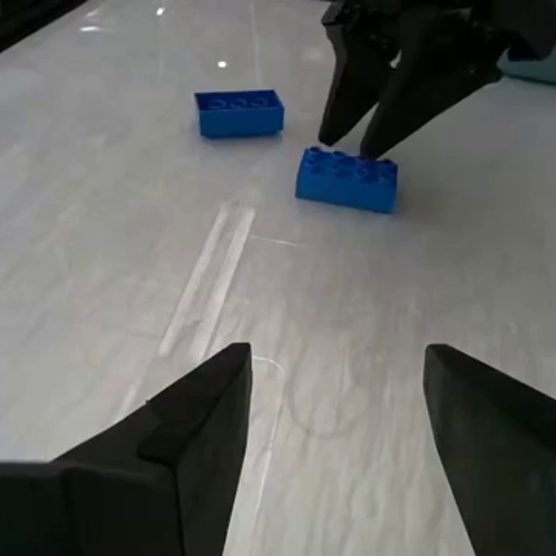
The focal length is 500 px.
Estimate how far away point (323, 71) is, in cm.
48.7
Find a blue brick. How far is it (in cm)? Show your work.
Position in the image: (343, 179)
Edge pixels: (298, 170), (395, 188)
Span in the image = √((395 − 298)² + (188 − 170)²) = 99 px
Physical span ≈ 6.3 cm
Depth = focal length × physical span / span in the image = 500 × 6.3 / 99 = 31.8 cm
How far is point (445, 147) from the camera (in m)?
0.397
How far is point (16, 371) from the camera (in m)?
0.228
